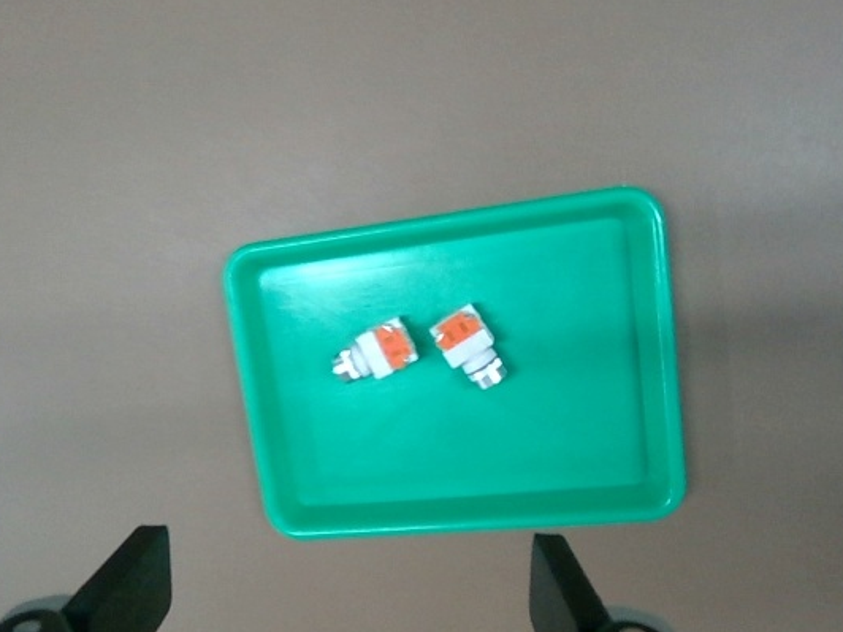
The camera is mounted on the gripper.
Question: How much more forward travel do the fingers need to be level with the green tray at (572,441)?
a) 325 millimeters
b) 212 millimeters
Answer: a) 325 millimeters

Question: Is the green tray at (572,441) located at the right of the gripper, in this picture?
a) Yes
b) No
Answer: a) Yes

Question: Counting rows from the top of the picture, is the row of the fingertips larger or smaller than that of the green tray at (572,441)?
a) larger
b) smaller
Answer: a) larger

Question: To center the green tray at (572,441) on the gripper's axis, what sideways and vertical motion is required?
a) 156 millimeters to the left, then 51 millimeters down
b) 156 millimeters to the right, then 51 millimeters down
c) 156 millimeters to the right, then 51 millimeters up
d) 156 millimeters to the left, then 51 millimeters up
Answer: b) 156 millimeters to the right, then 51 millimeters down

